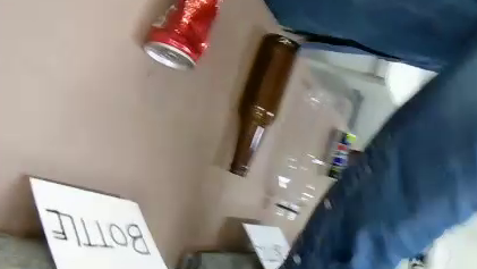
**Question:** Give me a length estimate for the brown bottle at (262, 102). Measure in inches.
**Answer:** 7.7

**Question:** Can you estimate how wide the brown bottle at (262, 102) actually is (inches)?
**Answer:** 2.0

**Question:** Range to the sleeve at (456, 137) (inches)?
**Answer:** 13.5

**Question:** Depth of the brown bottle at (262, 102) from the viewer (inches)?
**Answer:** 20.7

**Question:** Taking depth into account, what's the distance between the brown bottle at (262, 102) and the red can at (185, 6) (inches)?
**Answer:** 7.7

